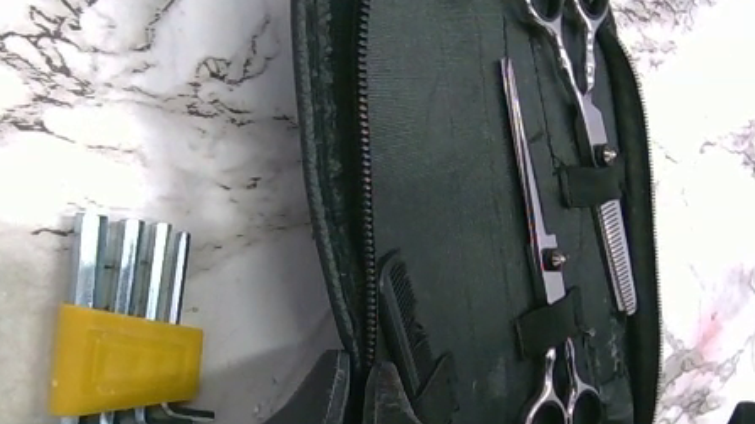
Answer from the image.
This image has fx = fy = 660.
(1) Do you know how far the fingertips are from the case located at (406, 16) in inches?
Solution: 4.3
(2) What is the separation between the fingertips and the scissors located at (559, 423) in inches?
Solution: 4.9
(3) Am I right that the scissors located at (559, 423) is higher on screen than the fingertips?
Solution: no
